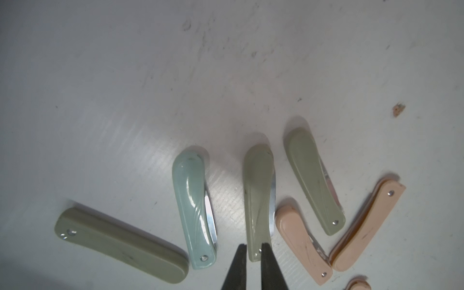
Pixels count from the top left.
- would sliding the gripper to the right take it further from the mint knife seen at <193, 208>? Write 1 for yes and 0 for no.
= 1
- Does the grey-green knife seen at <259, 201> show up to the right of the hand in the frame? Write 1 for yes and 0 for no.
= 1
- With a forward move of 6 cm, do the fingertips end up short of where they'd be level with the grey-green knife seen at <259, 201>? Write 1 for yes and 0 for no.
= 0
